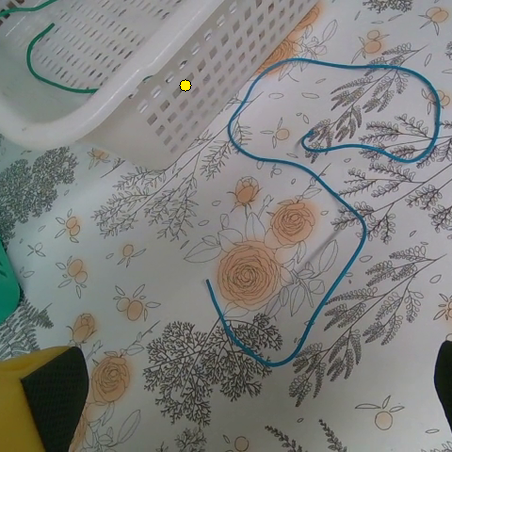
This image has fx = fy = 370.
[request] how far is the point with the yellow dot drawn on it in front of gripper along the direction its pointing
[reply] ~15.0 centimetres
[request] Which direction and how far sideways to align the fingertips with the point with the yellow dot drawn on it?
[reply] 4.0 centimetres left
